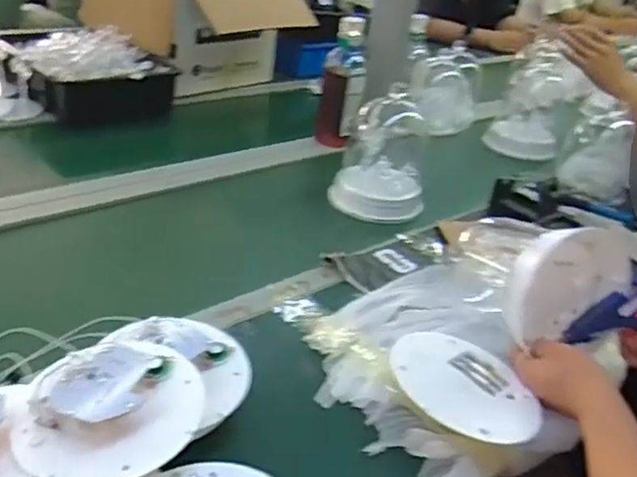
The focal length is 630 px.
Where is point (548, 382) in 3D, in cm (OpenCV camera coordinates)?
(22.4, 14.2, 63.8)

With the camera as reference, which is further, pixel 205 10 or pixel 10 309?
pixel 205 10

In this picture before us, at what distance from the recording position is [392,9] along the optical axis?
3.925ft

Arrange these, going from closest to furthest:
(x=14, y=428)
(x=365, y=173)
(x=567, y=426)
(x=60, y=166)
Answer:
(x=14, y=428) → (x=567, y=426) → (x=365, y=173) → (x=60, y=166)

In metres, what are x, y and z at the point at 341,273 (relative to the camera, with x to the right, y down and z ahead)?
(0.029, 0.046, 0.835)

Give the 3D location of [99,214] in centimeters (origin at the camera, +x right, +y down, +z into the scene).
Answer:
(-40.0, -4.4, 113.3)

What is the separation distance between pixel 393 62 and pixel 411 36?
7.1 cm

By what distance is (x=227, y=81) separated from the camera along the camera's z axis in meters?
1.426

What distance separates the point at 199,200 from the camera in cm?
123.9

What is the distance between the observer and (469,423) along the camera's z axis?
0.595 m

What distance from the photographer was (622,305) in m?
0.689

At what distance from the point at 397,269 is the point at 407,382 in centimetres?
27.6

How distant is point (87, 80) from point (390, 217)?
0.609 metres

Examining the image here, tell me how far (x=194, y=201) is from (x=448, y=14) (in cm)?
140.4

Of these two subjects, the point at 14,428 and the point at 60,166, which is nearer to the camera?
the point at 14,428

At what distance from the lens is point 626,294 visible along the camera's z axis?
0.689 meters

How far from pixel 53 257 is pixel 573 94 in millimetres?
1300

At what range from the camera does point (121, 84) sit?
1175mm

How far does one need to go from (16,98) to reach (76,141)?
0.138m

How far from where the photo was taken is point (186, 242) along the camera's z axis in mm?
1247

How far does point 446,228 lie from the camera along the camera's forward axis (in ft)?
3.144

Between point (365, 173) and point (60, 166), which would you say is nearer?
point (365, 173)

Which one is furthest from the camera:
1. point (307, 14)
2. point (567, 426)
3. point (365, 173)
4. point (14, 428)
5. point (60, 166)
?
point (307, 14)
